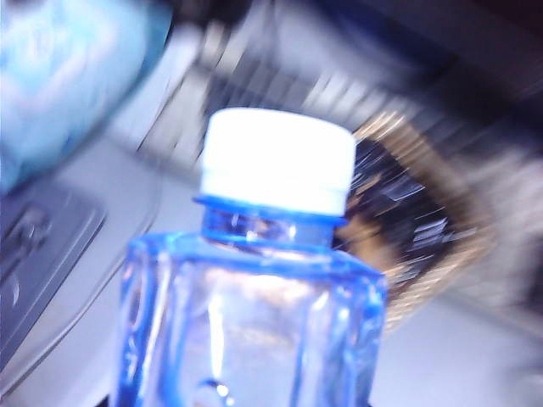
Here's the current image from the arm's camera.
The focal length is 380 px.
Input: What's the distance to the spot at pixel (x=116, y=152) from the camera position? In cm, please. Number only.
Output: 38.0
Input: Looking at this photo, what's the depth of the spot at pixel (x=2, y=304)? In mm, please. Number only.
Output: 321
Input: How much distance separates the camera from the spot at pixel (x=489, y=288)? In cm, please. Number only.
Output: 33.4
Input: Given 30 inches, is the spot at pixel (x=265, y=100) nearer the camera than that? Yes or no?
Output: yes
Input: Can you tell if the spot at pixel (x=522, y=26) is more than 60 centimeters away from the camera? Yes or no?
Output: no
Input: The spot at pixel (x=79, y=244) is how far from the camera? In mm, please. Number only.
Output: 345
